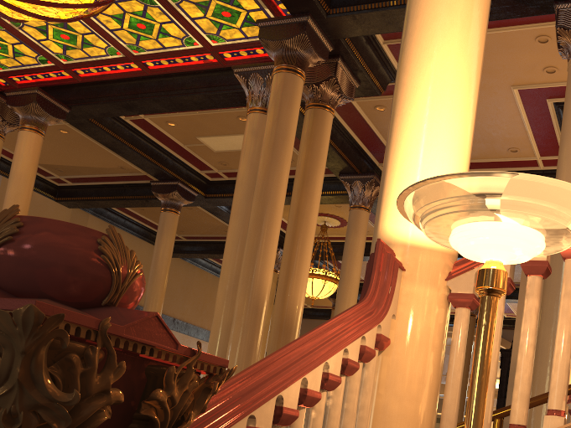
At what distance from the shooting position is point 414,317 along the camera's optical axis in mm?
2690

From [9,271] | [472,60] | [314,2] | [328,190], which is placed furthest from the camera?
[328,190]

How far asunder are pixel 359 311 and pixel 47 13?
7.81m

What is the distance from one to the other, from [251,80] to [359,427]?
764 cm

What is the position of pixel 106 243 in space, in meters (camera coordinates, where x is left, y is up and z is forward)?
(0.29, -0.05, 1.22)

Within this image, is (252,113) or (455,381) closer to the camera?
(455,381)

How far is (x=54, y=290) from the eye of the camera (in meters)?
1.17

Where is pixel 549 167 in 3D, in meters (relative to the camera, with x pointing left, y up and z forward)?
(-4.20, 0.74, 11.73)

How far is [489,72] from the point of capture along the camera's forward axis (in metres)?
9.49

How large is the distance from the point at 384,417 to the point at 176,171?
1197cm

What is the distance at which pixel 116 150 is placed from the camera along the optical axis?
1334 centimetres

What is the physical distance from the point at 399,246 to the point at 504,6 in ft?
18.5

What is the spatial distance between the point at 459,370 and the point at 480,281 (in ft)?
2.75

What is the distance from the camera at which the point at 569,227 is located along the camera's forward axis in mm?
1851

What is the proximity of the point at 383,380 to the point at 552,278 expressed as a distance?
4576 mm

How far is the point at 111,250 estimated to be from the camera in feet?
3.99

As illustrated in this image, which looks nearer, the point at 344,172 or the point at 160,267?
the point at 344,172

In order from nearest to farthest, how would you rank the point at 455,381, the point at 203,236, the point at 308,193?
the point at 455,381 → the point at 308,193 → the point at 203,236

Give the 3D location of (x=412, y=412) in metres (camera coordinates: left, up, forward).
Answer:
(-0.48, -0.72, 2.59)

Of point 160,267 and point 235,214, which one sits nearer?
point 235,214

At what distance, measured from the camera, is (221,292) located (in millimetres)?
8955

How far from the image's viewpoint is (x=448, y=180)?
1.85 meters

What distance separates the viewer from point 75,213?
17.5 metres
